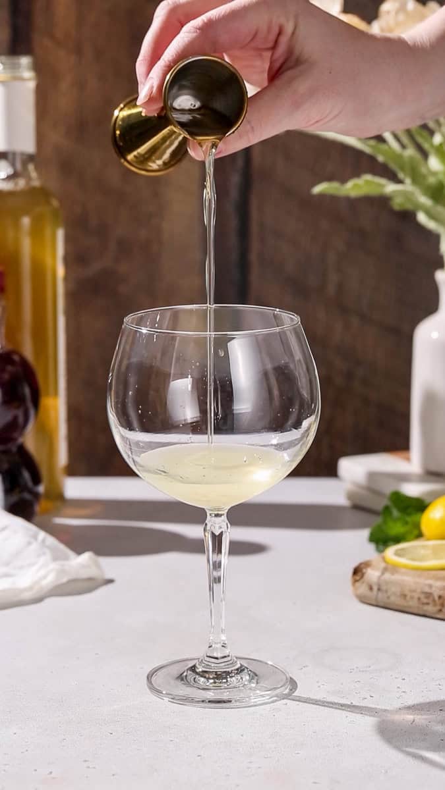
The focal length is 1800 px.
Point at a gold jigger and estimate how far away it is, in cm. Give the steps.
Pixel: (181, 115)
Opposite edges: (119, 157), (240, 76)
Size in the image = √((240 − 119)² + (157 − 76)²) = 146 px
Real size ≈ 7.0 cm
Depth = focal length × real size / size in the image = 1800 × 7.0 / 146 = 86.3 cm
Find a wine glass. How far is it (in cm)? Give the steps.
Pixel: (215, 466)
Opposite edges: (212, 308), (219, 703)
Size in the image = √((219 − 212)² + (703 − 308)²) = 395 px
Real size ≈ 18.4 cm
Depth = focal length × real size / size in the image = 1800 × 18.4 / 395 = 83.8 cm
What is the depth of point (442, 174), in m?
1.152
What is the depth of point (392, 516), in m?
1.055
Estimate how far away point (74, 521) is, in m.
1.132
